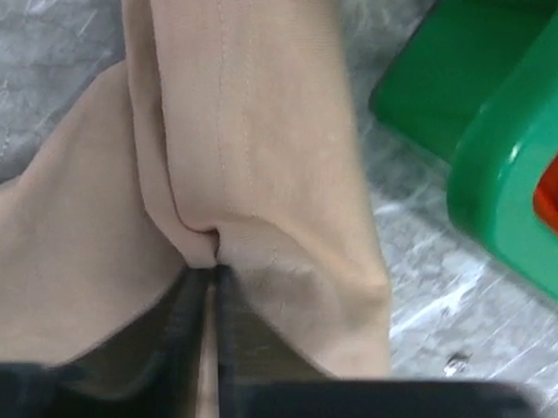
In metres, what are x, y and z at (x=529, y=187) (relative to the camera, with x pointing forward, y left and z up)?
(0.103, -0.046, 0.004)

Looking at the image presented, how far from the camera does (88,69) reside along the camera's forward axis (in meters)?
0.118

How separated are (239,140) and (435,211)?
8.6cm

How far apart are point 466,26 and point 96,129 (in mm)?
93

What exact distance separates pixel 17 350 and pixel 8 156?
51 mm

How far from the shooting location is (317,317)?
0.157 meters

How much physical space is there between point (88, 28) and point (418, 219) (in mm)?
123

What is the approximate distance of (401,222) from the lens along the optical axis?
0.603 ft

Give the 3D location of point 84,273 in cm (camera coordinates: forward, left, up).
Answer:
(13.4, 5.0, -1.7)

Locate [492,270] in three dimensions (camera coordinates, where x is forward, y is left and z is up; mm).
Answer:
(219, -84, -24)

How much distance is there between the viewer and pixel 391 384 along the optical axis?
0.034 m

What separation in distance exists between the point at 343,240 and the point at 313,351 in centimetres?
3.5

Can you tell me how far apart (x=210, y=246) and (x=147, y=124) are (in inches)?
1.39

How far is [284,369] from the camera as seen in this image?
79mm

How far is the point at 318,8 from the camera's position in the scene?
12.8cm

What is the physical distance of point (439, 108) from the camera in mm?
133

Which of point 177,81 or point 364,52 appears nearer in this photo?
point 177,81

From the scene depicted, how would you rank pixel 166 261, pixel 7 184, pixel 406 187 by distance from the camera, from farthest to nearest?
pixel 406 187
pixel 166 261
pixel 7 184

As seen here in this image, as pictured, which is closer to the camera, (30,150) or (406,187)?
(30,150)

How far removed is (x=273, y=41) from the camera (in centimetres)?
12.6

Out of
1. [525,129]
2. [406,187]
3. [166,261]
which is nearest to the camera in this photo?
[525,129]

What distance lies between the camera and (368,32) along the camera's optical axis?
0.479ft
